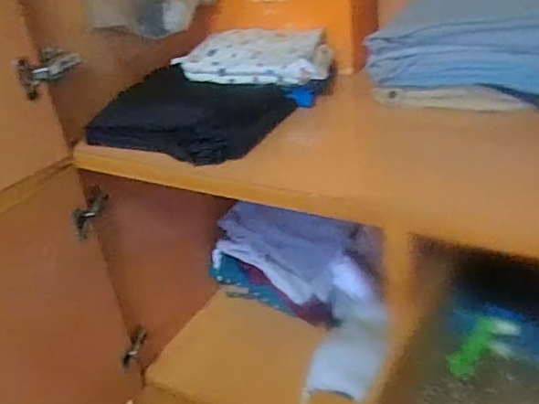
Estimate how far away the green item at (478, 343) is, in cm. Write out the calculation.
Edges: (506, 320), (458, 377)
Real size ≈ 9.8 cm
Apparent size = √((506 - 458)² + (377 - 320)²) = 75 px
Focal length ≈ 560 px
Distance from the camera = focal length × real size / apparent size = 560 × 9.8 / 75 = 73.2 cm
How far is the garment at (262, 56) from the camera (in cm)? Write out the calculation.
Edges: (171, 60), (332, 63)
Real size ≈ 28.3 cm
Apparent size = √((332 - 171)² + (63 - 60)²) = 161 px
Distance from the camera = focal length × real size / apparent size = 560 × 28.3 / 161 = 98.4 cm
